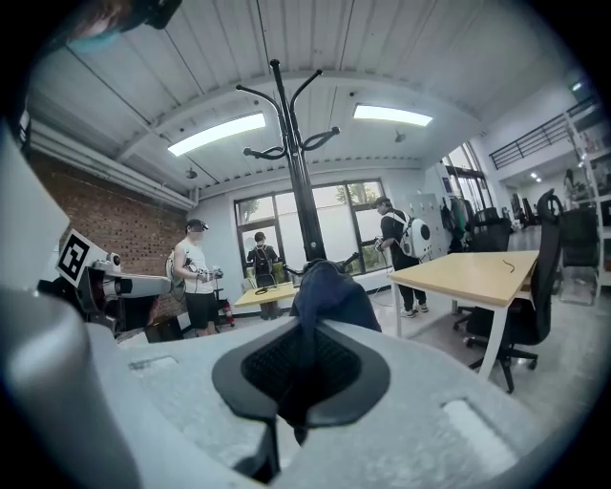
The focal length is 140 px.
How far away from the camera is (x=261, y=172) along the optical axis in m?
2.74

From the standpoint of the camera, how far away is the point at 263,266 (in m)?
2.34

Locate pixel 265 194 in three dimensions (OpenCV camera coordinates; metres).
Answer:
(-0.932, -1.119, 3.072)

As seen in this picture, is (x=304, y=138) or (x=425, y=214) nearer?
(x=304, y=138)

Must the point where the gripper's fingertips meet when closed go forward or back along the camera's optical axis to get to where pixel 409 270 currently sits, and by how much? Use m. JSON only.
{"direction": "forward", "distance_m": 1.130}

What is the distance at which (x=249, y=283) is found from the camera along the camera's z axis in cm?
286.0

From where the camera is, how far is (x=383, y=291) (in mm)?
2676

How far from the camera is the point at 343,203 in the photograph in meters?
3.21

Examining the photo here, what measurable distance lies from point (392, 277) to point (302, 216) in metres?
1.21

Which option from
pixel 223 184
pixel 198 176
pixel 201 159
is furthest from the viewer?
pixel 223 184

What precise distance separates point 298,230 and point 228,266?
5.480 feet

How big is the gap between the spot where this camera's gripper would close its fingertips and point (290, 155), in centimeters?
37.7

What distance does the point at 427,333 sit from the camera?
1112 millimetres

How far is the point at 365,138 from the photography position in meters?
2.14

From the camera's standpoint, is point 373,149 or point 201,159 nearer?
point 201,159

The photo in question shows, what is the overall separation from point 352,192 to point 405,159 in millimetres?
1697

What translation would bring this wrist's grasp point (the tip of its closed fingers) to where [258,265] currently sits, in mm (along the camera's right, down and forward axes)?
(-822, 299, 2237)

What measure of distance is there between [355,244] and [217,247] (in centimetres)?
303.0

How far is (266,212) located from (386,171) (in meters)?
2.98

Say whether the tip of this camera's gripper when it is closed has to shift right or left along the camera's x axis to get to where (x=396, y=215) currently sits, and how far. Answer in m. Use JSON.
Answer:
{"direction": "right", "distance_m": 1.090}

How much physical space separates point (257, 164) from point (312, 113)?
1.40 metres

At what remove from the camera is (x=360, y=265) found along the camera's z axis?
122.86 inches

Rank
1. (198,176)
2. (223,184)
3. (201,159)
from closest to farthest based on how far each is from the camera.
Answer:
(201,159) < (198,176) < (223,184)

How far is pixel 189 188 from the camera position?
8.199 ft

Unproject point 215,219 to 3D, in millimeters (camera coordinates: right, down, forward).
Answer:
(-1992, -541, 2787)

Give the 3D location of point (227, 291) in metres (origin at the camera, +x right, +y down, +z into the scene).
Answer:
(-1.678, 1.004, 2.731)
